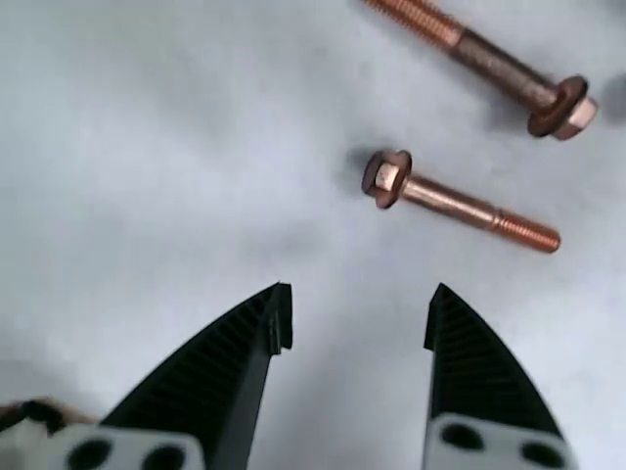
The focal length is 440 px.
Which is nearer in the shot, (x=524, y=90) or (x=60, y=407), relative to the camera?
(x=524, y=90)

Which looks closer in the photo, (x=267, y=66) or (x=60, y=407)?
(x=267, y=66)

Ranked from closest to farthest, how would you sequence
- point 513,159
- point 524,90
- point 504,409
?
point 504,409 < point 524,90 < point 513,159

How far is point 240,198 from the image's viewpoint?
0.16 metres

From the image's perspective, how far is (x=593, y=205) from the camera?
0.16 metres

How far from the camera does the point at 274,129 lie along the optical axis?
15.2 centimetres

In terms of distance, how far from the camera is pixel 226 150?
156 millimetres

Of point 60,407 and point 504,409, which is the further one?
point 60,407

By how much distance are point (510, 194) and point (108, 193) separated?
0.482 feet

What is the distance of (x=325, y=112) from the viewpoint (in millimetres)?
148

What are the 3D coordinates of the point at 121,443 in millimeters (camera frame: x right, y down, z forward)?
(-32, 35, 74)

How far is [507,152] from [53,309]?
0.634 feet

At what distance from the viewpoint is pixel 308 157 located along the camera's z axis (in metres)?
0.15

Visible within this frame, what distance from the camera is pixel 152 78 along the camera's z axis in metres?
0.15

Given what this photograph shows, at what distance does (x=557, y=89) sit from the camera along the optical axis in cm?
13.0

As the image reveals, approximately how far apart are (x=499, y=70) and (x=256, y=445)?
20.3cm

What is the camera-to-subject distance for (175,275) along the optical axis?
0.594 feet

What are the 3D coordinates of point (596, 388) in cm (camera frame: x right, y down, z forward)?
(12.6, 6.9, 19.7)

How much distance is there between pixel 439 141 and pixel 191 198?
91 millimetres

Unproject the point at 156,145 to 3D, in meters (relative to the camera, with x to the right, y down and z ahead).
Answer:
(-0.055, -0.031, 0.156)

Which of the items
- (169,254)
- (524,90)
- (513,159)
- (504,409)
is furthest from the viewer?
(169,254)

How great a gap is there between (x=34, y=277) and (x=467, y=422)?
179 millimetres

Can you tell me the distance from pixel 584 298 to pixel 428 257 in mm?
65
